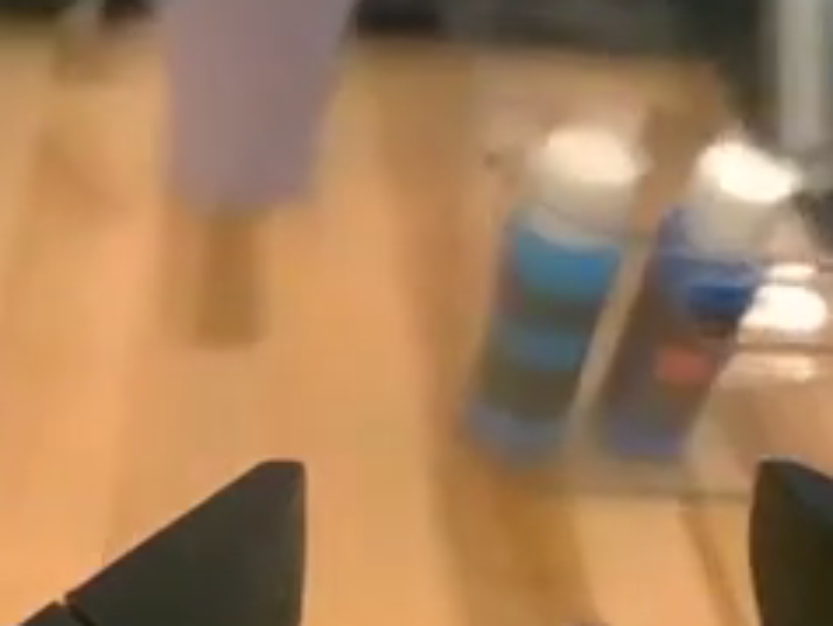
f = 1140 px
The z-distance from the camera to the white cap at pixel (743, 183) is 11.9 inches.
The white cap at pixel (743, 183) is roughly 1.0 inches across.
